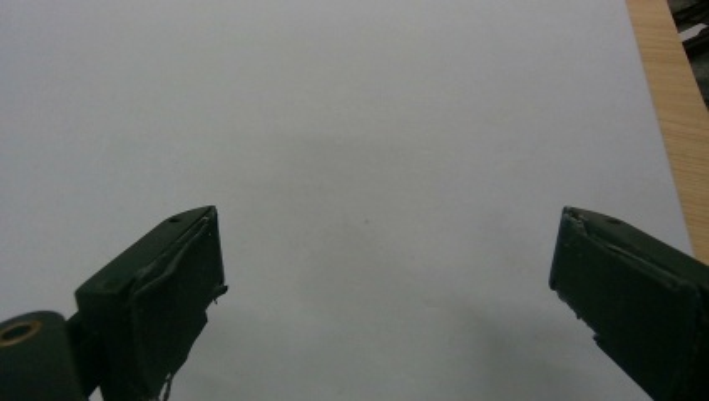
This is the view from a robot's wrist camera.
Along the viewing direction, how far away is the surface at column 365, row 249? 13.7cm
Along the viewing direction, how far away is the surface at column 301, row 116? 17.4cm
Along the viewing direction, how far away is the surface at column 184, row 152? 16.4cm
Along the viewing direction, how far away is the surface at column 596, row 127? 16.5cm
Along the viewing direction, how far away is the surface at column 552, row 314? 12.3cm
